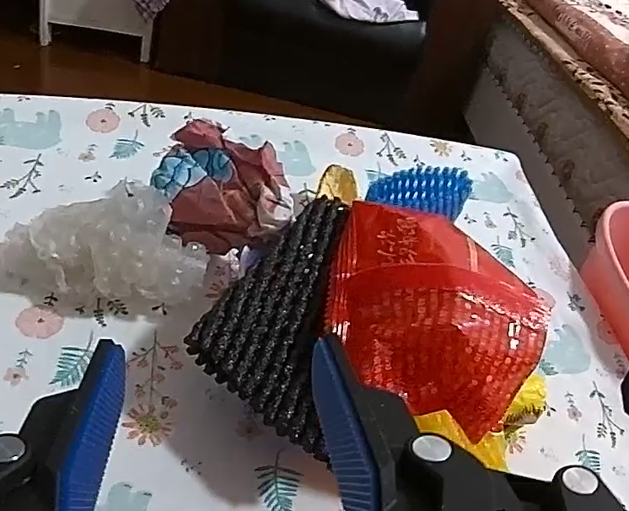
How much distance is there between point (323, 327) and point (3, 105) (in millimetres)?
282

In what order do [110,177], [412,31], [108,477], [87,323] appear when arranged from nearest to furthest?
[108,477] → [87,323] → [110,177] → [412,31]

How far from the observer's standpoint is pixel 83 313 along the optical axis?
0.765 feet

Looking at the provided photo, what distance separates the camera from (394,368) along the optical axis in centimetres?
18.2

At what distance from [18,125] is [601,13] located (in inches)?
52.08

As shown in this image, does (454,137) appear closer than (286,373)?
No

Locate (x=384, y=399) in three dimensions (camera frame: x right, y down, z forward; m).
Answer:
(0.014, 0.028, 0.099)

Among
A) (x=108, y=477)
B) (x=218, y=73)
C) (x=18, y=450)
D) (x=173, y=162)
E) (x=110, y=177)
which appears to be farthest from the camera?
(x=218, y=73)

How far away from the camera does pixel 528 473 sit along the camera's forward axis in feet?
0.769

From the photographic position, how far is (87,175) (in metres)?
0.302

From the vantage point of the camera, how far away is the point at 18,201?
0.269 metres

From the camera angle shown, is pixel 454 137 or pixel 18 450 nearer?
pixel 18 450

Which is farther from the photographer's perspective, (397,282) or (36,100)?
(36,100)

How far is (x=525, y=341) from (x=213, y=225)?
153 millimetres

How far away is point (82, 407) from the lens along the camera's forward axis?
87mm

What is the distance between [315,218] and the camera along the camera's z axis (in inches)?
8.86

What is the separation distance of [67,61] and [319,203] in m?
1.459

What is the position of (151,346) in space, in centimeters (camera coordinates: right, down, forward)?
(-7.5, 4.4, 23.3)

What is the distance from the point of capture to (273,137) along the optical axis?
1.233 feet

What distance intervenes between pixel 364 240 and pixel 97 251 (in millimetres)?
116

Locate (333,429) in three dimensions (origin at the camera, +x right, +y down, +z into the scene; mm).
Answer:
(5, 35, 102)

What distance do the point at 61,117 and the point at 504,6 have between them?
4.280 feet

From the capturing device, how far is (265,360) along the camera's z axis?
7.57 inches
